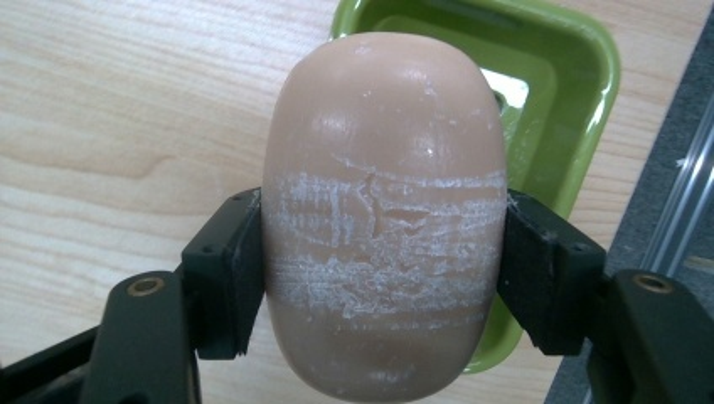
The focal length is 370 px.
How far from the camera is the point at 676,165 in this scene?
974 millimetres

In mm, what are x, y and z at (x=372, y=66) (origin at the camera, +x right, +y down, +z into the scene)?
(3, -24, 64)

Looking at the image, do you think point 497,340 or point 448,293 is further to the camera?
point 497,340

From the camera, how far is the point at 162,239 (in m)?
0.162

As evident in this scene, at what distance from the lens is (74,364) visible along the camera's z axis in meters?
0.061

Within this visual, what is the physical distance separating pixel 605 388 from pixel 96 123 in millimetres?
188

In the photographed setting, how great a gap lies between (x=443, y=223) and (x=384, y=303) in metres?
0.019

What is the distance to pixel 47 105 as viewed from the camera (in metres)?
0.150

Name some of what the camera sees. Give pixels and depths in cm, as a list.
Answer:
- soap [383,219]: 6.6 cm
- green dish [538,108]: 14.2 cm

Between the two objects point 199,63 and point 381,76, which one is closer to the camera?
point 381,76

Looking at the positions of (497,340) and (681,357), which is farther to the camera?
(497,340)

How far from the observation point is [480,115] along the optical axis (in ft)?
0.227

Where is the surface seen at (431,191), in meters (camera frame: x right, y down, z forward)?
(0.013, -0.002, 0.065)

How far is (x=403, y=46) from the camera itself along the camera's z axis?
6.7 cm

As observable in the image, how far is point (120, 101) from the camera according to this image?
0.150 m

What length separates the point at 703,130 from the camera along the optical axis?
95.3 centimetres

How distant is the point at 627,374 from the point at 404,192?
49 millimetres

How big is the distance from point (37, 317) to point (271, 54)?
16.2 cm
